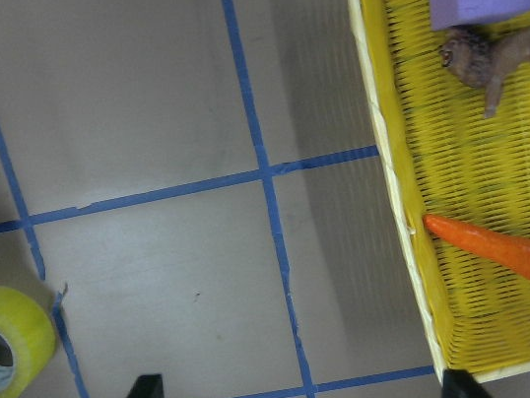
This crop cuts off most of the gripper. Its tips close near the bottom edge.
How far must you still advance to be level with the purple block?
It's 198 mm.
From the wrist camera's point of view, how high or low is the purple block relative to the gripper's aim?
Roughly 197 mm up.
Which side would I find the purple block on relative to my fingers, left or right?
Looks like right.
